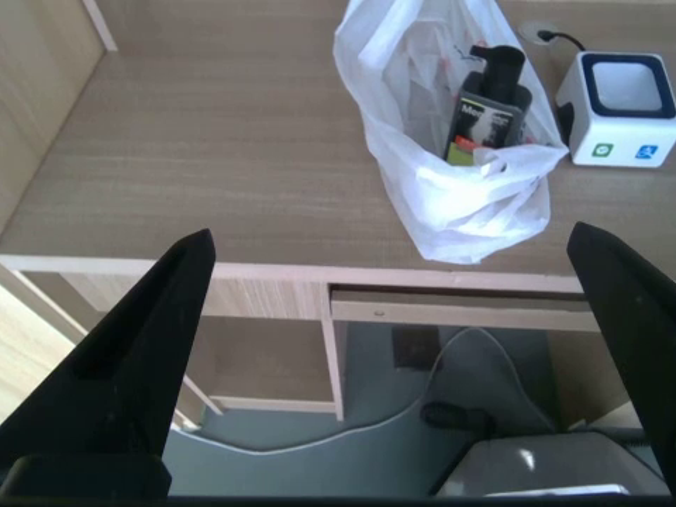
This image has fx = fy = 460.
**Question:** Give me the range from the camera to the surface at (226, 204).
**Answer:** 45.9 centimeters

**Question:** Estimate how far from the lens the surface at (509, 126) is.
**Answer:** 40.7 centimeters

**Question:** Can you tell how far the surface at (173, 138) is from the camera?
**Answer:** 51.5 centimeters

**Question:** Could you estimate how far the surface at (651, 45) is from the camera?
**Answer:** 61.7 centimeters

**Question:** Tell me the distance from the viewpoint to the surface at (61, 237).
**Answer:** 44.1 centimeters

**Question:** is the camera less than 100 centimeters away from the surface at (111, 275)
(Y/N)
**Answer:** Y

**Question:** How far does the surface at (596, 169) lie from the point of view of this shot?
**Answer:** 48.7 centimeters

